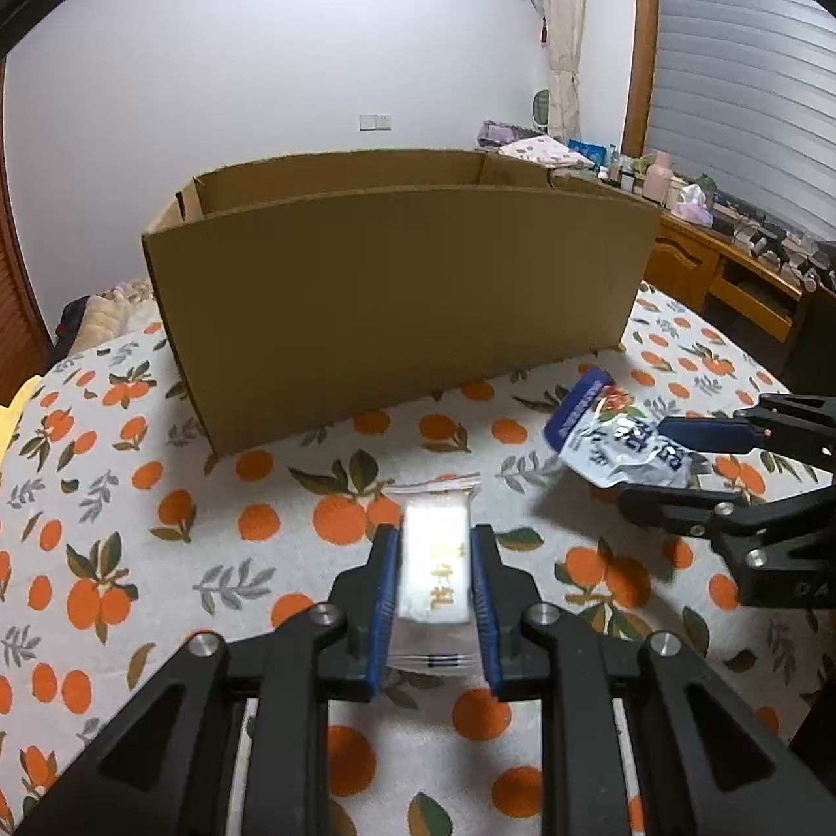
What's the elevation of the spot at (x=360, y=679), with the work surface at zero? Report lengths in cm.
7.4
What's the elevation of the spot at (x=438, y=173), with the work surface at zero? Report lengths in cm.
9.6
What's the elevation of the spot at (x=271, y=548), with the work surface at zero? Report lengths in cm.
0.0
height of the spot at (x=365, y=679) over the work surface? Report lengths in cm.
7.4
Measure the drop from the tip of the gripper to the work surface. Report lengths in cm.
3.6
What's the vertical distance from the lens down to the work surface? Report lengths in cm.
15.2
